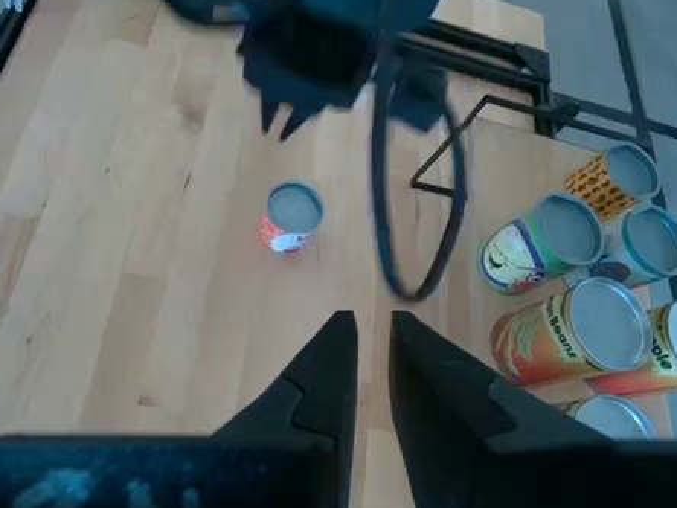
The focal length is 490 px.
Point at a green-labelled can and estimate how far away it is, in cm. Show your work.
Pixel: (549, 241)
Edges: (491, 284), (594, 213)
Size in pixels = √((594 − 491)² + (284 − 213)²) = 125 px
True size ≈ 10.2 cm
Distance = focal length × true size / size in pixels = 490 × 10.2 / 125 = 40.0 cm
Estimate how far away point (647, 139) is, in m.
2.268
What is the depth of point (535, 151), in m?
0.526
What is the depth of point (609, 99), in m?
2.322
